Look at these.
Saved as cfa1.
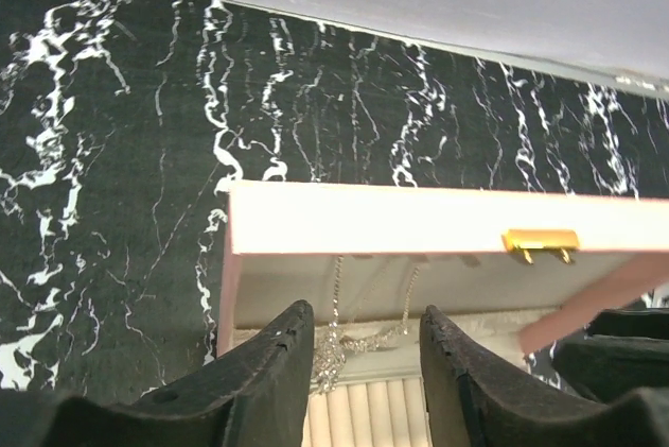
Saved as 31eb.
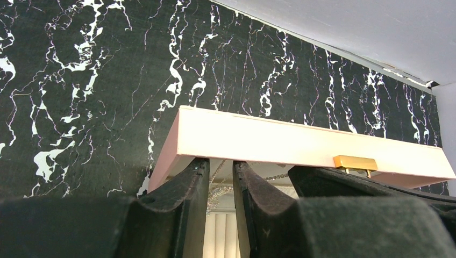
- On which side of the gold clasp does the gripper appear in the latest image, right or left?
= left
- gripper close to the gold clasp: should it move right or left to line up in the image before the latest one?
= right
